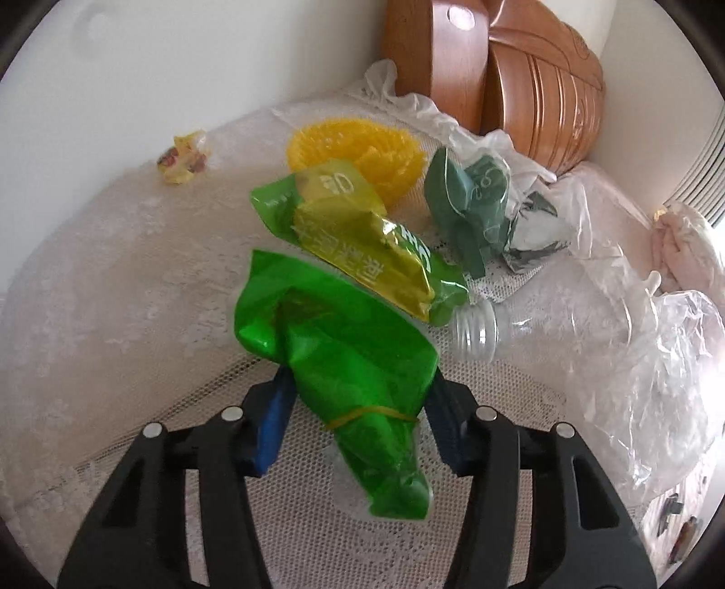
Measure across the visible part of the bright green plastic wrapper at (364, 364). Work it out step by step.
True span: about 4.8 cm
Edge pixels: (309, 407), (415, 327)
Span in pixels = sqrt((415 - 309)^2 + (407 - 327)^2) = 133 px
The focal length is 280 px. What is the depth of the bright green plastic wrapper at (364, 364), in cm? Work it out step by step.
Depth = focal length * true span / span in pixels = 280 * 4.8 / 133 = 10.1 cm
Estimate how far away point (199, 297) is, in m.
0.144
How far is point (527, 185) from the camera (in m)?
0.207
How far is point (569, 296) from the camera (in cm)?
16.1
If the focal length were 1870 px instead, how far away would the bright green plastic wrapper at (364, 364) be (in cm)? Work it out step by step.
Depth = focal length * true span / span in pixels = 1870 * 4.8 / 133 = 67.5 cm
